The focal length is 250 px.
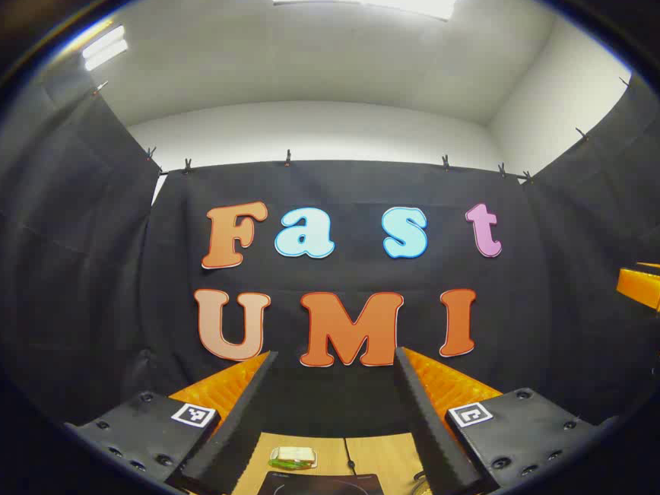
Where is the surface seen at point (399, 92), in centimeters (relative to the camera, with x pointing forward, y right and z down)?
(216.4, 80.4, -204.0)

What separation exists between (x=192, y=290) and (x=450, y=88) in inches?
122.32

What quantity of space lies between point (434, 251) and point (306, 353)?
61.8cm

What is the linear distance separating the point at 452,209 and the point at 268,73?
2558 millimetres

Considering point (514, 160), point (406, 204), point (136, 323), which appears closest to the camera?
point (136, 323)

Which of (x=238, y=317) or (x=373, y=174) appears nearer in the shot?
(x=238, y=317)

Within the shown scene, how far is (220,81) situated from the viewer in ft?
6.475

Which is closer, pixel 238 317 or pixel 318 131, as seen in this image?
pixel 238 317

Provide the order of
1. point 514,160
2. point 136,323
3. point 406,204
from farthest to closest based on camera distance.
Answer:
point 514,160, point 406,204, point 136,323

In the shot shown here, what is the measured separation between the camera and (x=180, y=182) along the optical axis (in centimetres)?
108.7

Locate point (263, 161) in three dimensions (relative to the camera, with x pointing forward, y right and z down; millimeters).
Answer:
(1151, -349, -507)

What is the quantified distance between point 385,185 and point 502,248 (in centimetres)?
59.7

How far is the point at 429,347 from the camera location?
0.700 meters

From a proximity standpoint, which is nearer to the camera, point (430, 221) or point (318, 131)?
point (430, 221)

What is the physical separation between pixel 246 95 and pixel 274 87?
40.3 centimetres

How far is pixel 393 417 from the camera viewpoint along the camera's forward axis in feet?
2.082

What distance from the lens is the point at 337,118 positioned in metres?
2.368

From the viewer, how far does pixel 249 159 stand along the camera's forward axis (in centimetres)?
224.8

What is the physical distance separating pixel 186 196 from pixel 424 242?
3.684 ft

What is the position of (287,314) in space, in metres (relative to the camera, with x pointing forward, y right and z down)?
(0.769, -0.141, 0.255)

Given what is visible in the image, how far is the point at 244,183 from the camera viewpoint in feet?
3.509

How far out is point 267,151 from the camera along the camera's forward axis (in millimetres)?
2275

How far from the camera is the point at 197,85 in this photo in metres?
1.946
